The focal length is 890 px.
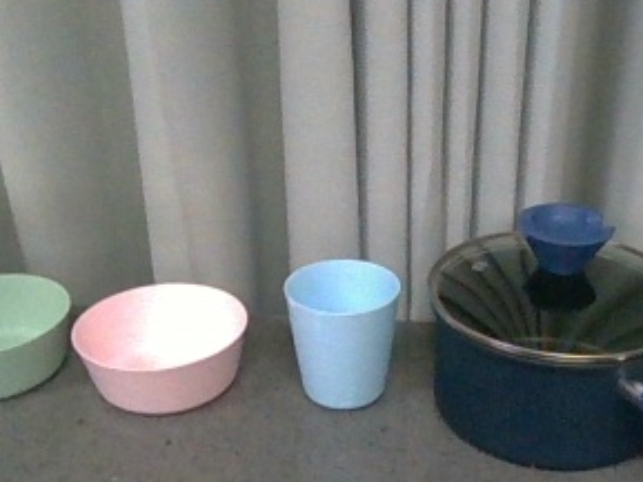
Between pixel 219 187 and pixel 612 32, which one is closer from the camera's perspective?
pixel 612 32

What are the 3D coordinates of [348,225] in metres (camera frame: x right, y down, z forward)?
(0.021, -0.011, 0.673)

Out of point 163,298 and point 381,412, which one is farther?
point 163,298

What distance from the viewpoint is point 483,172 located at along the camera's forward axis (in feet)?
2.088

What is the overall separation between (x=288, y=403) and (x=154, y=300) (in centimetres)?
14.6

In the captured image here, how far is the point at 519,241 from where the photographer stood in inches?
24.74

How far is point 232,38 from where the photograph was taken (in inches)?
25.48

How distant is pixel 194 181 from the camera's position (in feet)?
2.182

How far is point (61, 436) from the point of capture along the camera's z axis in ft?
1.899

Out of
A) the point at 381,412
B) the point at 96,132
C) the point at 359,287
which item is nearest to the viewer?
the point at 381,412

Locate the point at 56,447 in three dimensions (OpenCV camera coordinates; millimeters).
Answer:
(-168, 133, 569)

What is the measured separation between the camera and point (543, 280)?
578 millimetres

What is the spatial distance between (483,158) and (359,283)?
125 mm

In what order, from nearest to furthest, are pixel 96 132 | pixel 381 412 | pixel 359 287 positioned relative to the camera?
pixel 381 412
pixel 359 287
pixel 96 132

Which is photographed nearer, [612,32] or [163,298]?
[612,32]

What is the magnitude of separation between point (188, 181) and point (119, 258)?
0.421 ft

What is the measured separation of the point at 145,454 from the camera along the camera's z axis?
0.558m

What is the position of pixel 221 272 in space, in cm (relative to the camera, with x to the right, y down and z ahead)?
(-7.7, 2.6, 70.3)

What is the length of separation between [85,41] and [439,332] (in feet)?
1.117

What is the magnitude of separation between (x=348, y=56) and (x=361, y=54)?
0.010 metres

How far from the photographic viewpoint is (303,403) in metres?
0.604

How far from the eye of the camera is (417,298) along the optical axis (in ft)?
2.263

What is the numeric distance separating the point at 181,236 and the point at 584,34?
0.324m
